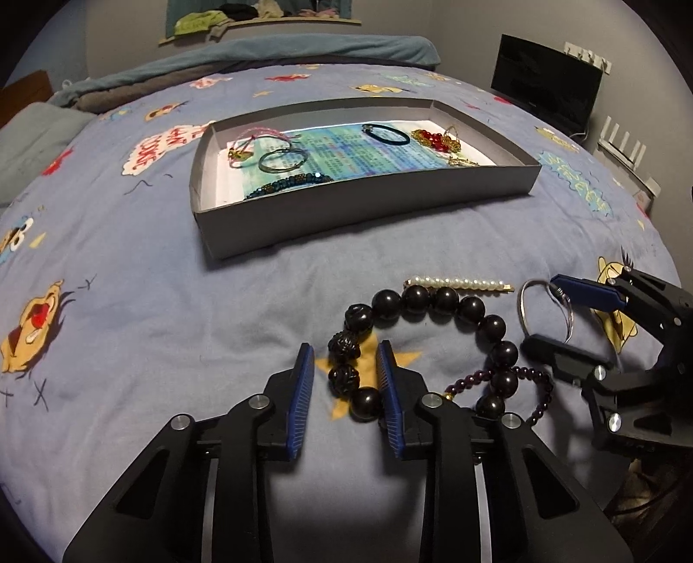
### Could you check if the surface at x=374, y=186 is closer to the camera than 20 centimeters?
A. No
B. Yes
B.

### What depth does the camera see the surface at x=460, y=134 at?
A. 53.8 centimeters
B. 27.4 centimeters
B.

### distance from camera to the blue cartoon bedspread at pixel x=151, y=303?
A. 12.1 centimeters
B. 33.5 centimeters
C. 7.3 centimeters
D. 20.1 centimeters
A.

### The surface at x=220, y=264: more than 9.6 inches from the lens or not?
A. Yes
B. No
B.

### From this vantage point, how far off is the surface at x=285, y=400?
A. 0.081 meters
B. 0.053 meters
A.

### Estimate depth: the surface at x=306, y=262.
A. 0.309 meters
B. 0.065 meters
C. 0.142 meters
C.

